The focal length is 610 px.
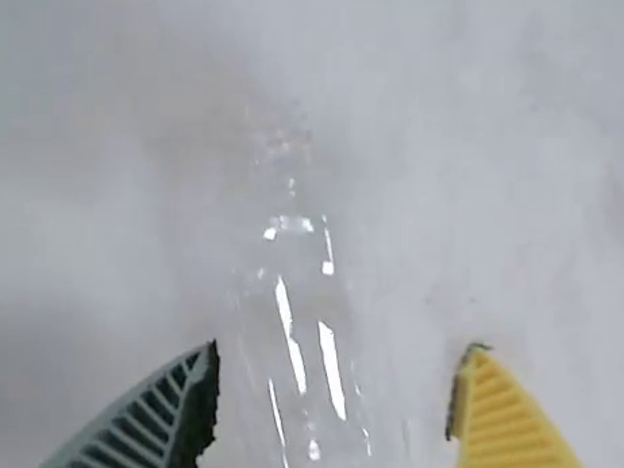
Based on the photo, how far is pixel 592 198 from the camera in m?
0.17

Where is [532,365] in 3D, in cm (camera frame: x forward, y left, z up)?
(18.4, -6.5, -3.9)

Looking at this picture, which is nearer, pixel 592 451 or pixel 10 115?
pixel 10 115

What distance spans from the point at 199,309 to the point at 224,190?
3.5cm

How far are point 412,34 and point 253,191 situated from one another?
0.177 ft

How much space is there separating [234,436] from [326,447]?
0.094 feet

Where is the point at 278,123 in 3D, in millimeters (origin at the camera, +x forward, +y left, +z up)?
(154, 8, 27)

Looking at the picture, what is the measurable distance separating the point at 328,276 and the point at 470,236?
0.04m

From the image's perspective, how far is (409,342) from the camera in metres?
0.18

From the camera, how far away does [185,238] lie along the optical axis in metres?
0.16

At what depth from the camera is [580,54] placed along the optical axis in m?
0.16

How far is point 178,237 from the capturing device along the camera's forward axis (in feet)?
0.53

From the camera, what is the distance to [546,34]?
154 millimetres

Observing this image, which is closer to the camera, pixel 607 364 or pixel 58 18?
pixel 58 18

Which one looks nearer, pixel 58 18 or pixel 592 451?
pixel 58 18

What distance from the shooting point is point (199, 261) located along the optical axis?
16.3 centimetres

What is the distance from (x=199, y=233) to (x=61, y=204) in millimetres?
36

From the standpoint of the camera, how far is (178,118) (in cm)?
15.1

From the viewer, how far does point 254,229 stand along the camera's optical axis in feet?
0.53

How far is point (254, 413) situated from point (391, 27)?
113 millimetres

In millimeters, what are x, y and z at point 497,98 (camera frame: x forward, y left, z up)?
(158, -46, 34)
